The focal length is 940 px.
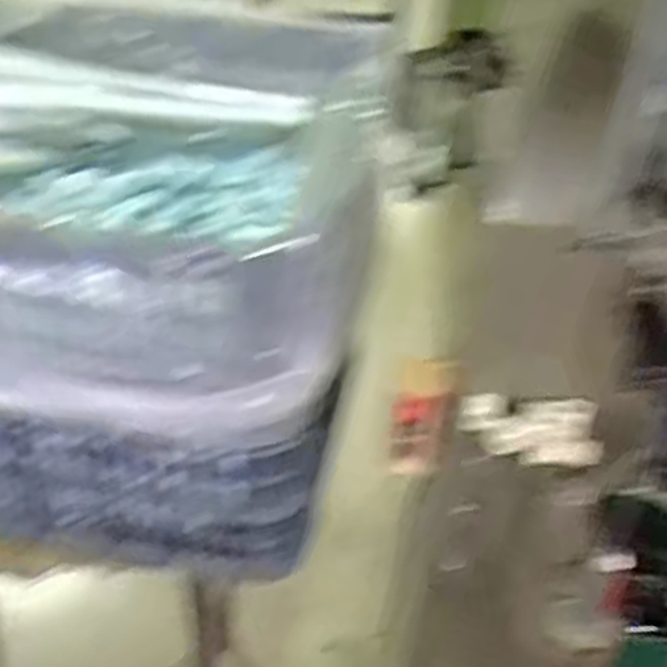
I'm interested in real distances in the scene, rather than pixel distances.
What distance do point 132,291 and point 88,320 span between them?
49 mm

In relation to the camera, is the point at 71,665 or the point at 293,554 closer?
the point at 293,554

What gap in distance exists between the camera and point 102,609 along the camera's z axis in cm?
165.0

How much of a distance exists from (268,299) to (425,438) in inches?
11.09

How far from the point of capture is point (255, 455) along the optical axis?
0.811 metres

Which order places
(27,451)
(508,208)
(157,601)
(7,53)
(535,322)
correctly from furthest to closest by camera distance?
(157,601), (7,53), (27,451), (535,322), (508,208)

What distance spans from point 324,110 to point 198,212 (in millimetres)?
164

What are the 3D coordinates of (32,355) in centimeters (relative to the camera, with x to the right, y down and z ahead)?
(-24.3, 1.7, 74.1)

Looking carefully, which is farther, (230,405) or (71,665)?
(71,665)

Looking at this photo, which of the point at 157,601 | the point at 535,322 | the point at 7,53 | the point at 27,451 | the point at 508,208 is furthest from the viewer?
the point at 157,601

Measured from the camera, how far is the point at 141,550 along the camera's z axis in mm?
923

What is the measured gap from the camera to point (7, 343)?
73.4 cm

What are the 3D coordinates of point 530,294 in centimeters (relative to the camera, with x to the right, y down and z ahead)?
(15.2, -2.9, 75.7)

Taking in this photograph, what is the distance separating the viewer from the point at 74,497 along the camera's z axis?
0.890 meters

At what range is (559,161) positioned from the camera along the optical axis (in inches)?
25.03

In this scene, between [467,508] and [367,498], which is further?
[367,498]

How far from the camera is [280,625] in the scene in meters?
1.707

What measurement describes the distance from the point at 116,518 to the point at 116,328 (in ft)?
0.861

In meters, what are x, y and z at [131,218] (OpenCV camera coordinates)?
(-0.202, -0.114, 0.935)

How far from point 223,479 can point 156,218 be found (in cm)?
28.0

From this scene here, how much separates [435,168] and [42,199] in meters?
0.381

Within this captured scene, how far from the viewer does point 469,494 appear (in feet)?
2.733

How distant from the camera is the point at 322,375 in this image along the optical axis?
0.764 m
